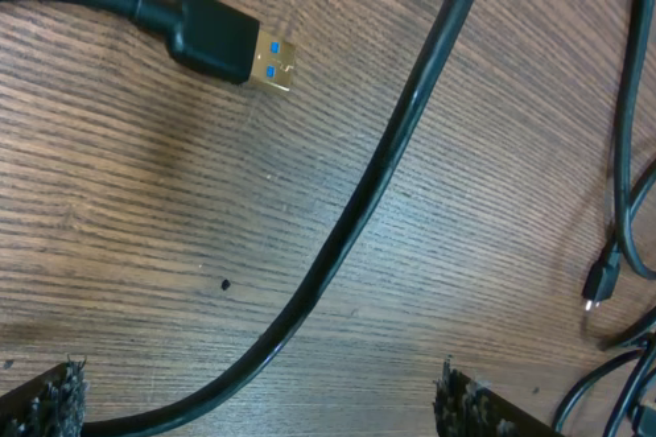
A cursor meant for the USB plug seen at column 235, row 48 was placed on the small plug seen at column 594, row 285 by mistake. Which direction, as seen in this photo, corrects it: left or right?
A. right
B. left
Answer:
B
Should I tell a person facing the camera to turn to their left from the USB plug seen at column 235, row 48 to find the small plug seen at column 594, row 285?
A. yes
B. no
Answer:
A
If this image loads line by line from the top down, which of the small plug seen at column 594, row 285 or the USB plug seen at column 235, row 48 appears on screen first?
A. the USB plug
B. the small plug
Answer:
A
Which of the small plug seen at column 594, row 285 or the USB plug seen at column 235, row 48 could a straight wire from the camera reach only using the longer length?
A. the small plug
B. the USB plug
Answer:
A
